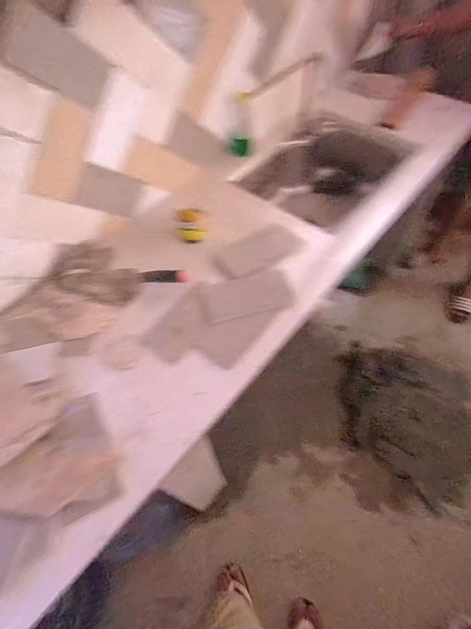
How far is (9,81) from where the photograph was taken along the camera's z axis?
56.1cm

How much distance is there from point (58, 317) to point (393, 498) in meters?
1.33

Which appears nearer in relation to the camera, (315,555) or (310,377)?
(315,555)

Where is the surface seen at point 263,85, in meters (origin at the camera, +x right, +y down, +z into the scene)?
(0.086, -0.705, 1.040)

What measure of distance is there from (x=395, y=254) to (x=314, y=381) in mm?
774

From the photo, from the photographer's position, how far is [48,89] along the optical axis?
611 mm

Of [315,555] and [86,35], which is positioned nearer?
[86,35]

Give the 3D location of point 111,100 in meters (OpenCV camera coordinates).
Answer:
(-0.272, -0.469, 0.736)

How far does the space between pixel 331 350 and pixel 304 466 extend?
53.5 cm

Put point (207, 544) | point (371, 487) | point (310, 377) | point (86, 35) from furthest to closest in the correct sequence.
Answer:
1. point (310, 377)
2. point (371, 487)
3. point (207, 544)
4. point (86, 35)

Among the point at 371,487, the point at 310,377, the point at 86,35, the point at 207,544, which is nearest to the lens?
the point at 86,35

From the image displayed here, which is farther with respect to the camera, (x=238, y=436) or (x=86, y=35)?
(x=238, y=436)

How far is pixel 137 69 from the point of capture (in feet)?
2.48

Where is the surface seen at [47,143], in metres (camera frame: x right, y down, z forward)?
(-0.370, -0.335, 0.658)

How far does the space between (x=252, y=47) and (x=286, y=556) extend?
1.70 meters

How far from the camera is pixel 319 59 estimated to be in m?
1.02

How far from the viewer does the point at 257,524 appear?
4.286ft

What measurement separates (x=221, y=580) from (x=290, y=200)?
137.5cm

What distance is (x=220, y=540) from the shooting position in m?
1.24

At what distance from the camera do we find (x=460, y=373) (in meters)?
1.60

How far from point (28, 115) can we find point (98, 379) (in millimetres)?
507

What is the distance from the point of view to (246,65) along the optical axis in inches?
38.06

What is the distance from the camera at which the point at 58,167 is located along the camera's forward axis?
27.60 inches
